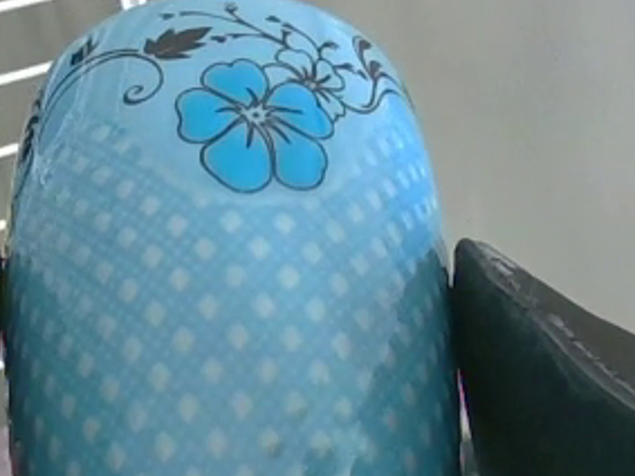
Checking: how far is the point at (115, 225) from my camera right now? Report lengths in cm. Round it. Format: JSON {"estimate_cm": 13}
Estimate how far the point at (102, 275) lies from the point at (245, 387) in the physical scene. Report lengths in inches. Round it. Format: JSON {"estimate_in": 1}
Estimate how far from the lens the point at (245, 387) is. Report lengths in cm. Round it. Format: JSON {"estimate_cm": 11}
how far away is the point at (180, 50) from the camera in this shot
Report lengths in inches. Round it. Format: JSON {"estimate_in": 6}
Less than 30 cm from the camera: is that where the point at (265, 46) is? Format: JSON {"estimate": true}
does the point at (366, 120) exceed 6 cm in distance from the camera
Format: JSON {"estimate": true}
